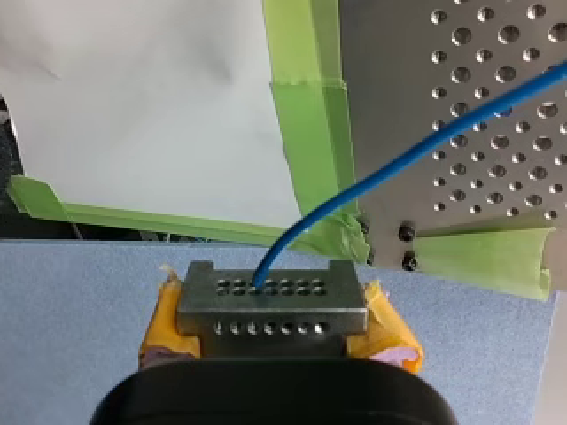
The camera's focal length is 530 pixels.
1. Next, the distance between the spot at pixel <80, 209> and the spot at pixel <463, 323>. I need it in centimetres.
34.6cm
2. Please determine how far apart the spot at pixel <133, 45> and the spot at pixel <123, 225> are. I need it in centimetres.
19.6cm
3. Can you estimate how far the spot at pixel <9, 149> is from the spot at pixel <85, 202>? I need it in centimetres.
7.7cm
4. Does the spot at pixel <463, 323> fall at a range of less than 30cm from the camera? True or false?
False
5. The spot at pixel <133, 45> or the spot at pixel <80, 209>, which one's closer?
The spot at pixel <133, 45>
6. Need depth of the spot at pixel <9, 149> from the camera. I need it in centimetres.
45.6cm
